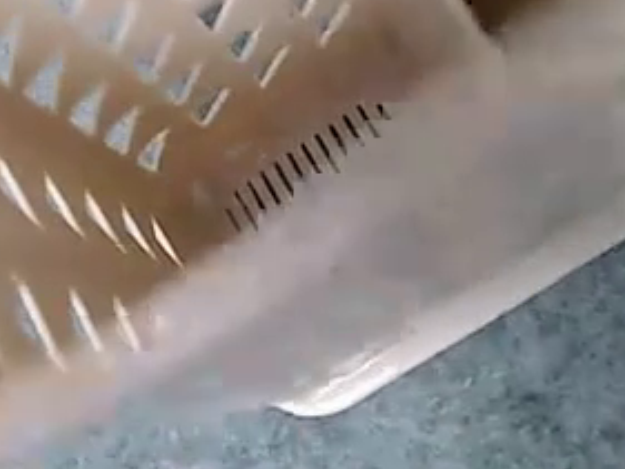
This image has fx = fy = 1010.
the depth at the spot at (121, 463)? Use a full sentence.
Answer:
Looking through the camera, the spot at (121, 463) is about 24.3cm away.
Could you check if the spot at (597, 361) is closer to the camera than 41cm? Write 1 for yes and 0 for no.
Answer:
1
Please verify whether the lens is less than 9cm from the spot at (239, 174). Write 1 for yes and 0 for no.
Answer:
0
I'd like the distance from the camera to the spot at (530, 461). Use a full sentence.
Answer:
Relative to the camera, the spot at (530, 461) sits at a depth of 22.0cm.
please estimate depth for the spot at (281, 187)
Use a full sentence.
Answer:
The spot at (281, 187) sits 22.8cm from the camera.
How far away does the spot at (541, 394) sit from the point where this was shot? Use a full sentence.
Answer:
The spot at (541, 394) lies at roughly 21.8cm from the camera.
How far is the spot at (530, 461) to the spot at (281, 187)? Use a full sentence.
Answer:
The estimated distance from the spot at (281, 187) to the spot at (530, 461) is 8.1cm.
